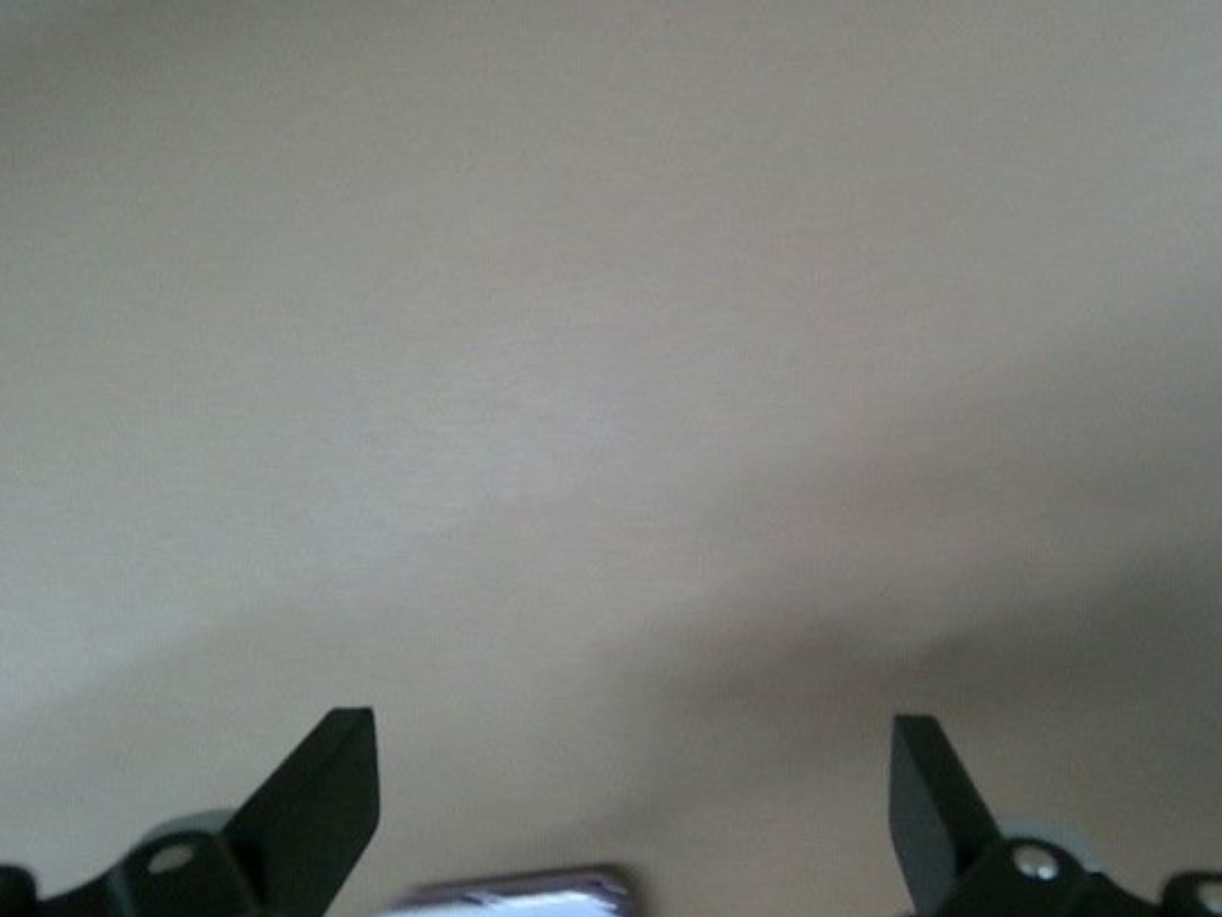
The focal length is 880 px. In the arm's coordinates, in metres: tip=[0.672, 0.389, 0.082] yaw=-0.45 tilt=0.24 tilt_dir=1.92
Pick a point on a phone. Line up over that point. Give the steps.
Phone: at (577, 911)
Spot straight below the gripper: (713, 641)
Error right in the image: about -0.037 m
Error up in the image: about -0.071 m
Image right, in the arm's axes = (cos(yaw), sin(yaw)) = (cos(-0.45), sin(-0.45)) = (0.900, -0.435)
Image up, in the arm's axes = (-sin(yaw), cos(yaw)) = (0.435, 0.900)
Move = error right * image right + error up * image up = -0.037 * (0.900, -0.435) + (-0.071) * (0.435, 0.900) = (-0.064, -0.048) m
Goal = tip + move = (0.672, 0.389) + (-0.064, -0.048) = (0.608, 0.341) m
Length of the move = sqrt((-0.064)^2 + (-0.048)^2) = 0.080 m
Lined up already (within 0.02 m)? 0.080 >= 0.02, so no
